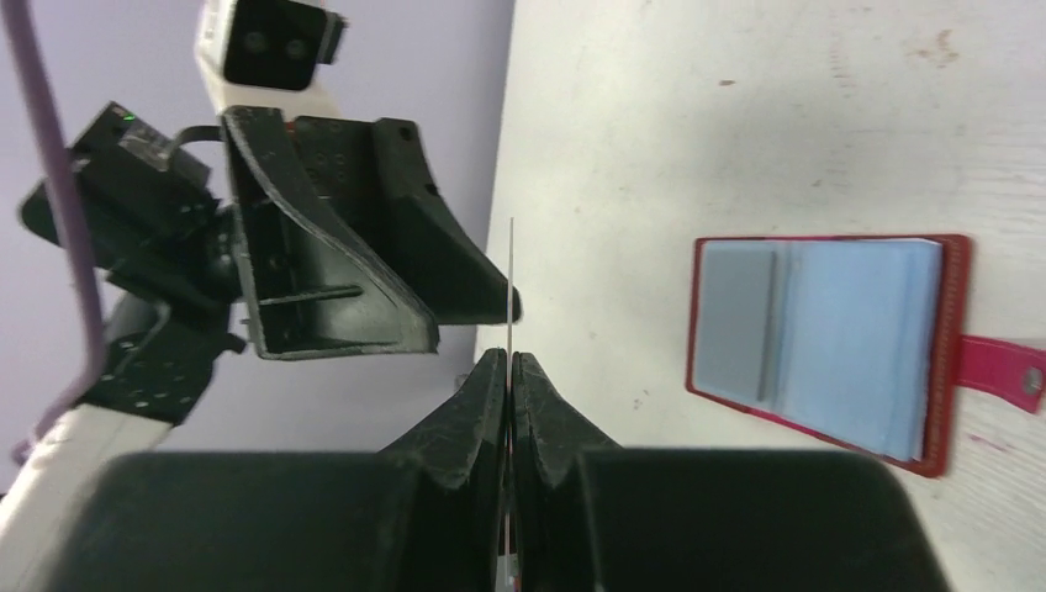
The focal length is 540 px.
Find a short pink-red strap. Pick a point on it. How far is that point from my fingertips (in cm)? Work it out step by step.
Where the fingertips would meet: pixel (508, 361), depth ~ 14.9 cm
Short pink-red strap: pixel (1000, 364), depth ~ 20.6 cm
Ahead = object depth - fingertip depth = 20.6 - 14.9 = 5.7 cm
Right of the fingertips ~ 19.1 cm
Down from the fingertips ~ 0.9 cm
Total distance = sqrt(ahead**2 + right**2 + down**2) = sqrt(5.7**2 + 19.1**2 + 0.9**2) = 20.0 cm
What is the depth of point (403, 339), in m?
0.186
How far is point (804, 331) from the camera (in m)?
0.280
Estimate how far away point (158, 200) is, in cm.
25.6
